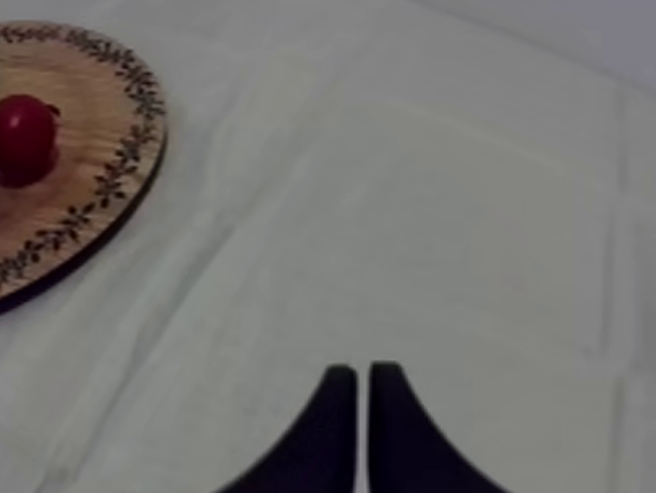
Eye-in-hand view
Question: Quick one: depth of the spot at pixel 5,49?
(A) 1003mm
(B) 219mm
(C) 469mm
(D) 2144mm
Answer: (C)

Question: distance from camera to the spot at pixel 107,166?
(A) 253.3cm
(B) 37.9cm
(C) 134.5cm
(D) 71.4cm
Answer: (B)

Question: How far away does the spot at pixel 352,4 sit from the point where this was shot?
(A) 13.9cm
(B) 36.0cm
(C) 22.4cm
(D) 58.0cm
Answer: (D)

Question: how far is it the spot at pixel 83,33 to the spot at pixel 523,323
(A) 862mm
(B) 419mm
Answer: (B)

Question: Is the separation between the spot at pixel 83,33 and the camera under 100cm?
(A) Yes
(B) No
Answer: (A)

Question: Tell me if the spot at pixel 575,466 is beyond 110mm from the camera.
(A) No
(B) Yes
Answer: (B)

